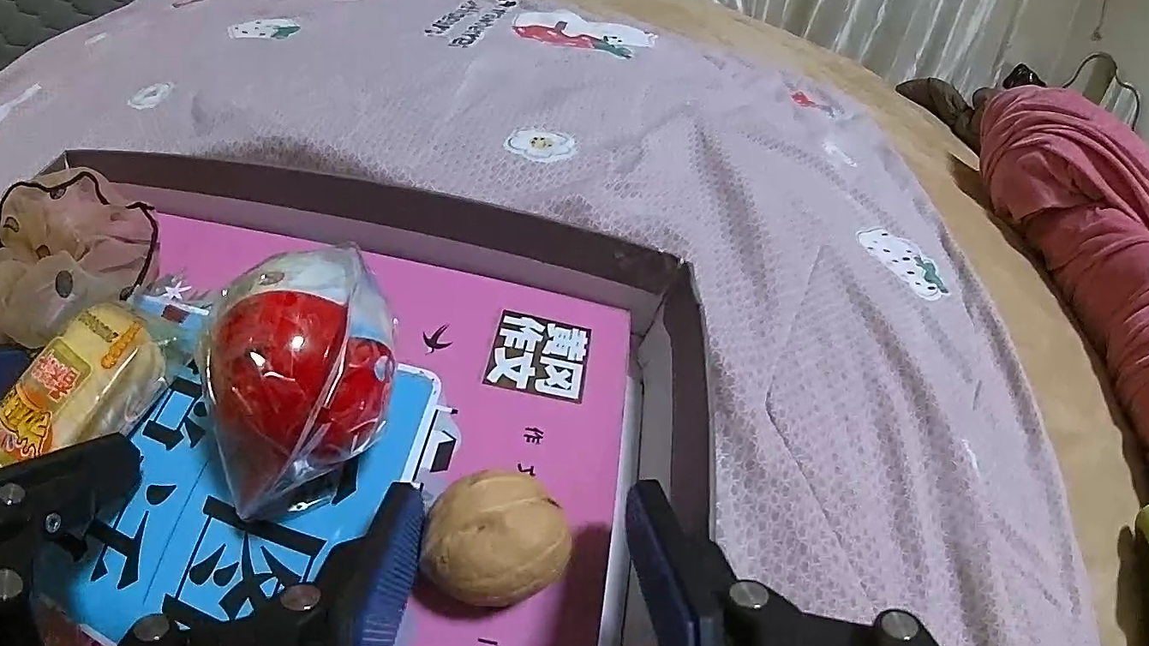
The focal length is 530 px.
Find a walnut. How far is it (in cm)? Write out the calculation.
Location: (496, 535)
Endpoints: (424, 534), (572, 544)
Size in the image = √((572 − 424)² + (544 − 534)²) = 148 px
Physical size ≈ 3.3 cm
Distance from the camera = focal length × physical size / size in the image = 530 × 3.3 / 148 = 11.8 cm
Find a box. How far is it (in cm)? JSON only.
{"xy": [362, 197], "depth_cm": 18.4}
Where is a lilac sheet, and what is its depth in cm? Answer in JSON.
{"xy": [705, 188], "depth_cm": 25.6}
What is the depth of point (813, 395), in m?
0.18
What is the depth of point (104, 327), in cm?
11.9
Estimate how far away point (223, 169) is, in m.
0.18
